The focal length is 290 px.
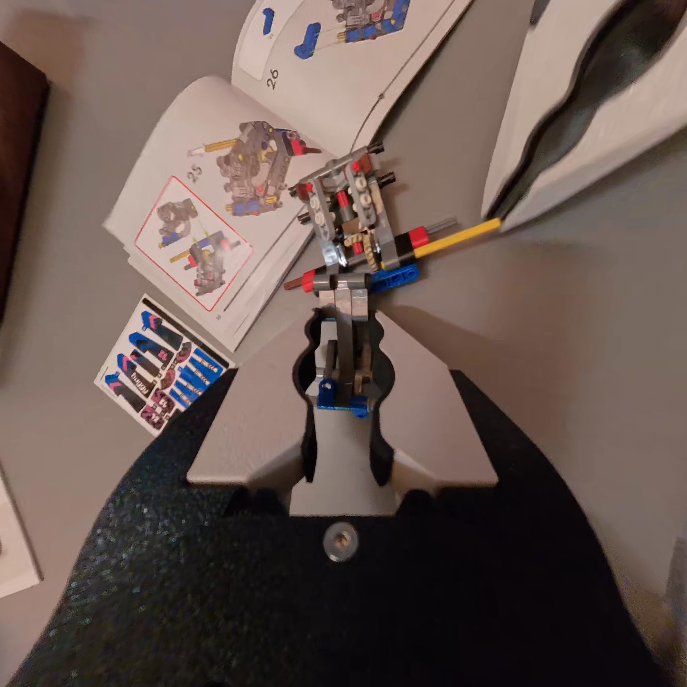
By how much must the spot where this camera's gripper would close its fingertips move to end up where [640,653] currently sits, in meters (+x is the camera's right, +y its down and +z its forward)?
(0.043, 0.059, -0.111)

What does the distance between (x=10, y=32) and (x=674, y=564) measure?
0.55 meters

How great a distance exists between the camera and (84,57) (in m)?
0.21

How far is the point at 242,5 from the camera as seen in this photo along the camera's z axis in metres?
0.18

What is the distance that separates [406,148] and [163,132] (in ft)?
0.47

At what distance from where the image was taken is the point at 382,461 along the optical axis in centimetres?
7.2

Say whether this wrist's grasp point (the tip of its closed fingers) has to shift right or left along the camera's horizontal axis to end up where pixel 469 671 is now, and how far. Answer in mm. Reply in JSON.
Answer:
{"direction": "right", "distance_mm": 16}

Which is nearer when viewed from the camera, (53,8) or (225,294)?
(225,294)

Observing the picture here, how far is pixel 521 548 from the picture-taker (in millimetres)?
53

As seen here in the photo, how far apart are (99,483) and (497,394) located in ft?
0.92

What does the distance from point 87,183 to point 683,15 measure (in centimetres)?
31.2

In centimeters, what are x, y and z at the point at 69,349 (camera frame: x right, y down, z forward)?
(-20.5, 0.4, 21.6)

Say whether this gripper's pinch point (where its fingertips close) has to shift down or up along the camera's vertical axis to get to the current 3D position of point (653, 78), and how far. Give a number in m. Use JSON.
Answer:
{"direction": "up", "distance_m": 0.068}

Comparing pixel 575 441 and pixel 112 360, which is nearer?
pixel 575 441

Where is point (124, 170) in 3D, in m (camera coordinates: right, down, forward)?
(-0.154, -0.122, 0.203)

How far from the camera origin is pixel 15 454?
0.23 m

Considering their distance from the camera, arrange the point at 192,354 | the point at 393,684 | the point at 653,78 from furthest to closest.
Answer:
the point at 192,354
the point at 653,78
the point at 393,684

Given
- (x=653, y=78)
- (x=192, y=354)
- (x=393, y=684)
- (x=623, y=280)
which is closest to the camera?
(x=393, y=684)

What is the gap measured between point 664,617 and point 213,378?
278mm

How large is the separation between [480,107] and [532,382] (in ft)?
0.50

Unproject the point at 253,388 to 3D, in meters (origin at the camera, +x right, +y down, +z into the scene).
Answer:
(-0.028, 0.014, 0.088)

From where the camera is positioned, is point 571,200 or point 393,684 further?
point 571,200

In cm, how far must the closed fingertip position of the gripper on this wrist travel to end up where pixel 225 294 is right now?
8.2

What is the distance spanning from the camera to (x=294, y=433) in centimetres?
7.4

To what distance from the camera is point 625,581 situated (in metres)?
0.15

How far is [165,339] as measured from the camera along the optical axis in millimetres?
200

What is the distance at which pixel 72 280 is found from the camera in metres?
0.21
